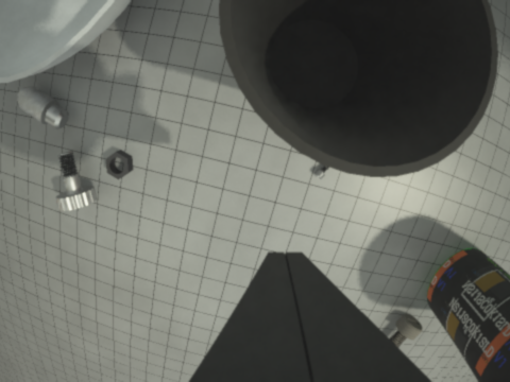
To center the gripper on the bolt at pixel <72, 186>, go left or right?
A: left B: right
A
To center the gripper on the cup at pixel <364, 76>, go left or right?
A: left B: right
B
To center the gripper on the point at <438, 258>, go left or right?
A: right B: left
A
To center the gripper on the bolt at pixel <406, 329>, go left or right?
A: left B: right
B
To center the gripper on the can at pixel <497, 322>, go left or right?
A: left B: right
B
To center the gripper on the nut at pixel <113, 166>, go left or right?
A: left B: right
A
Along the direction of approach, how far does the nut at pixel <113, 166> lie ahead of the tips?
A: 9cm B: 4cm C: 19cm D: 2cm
A
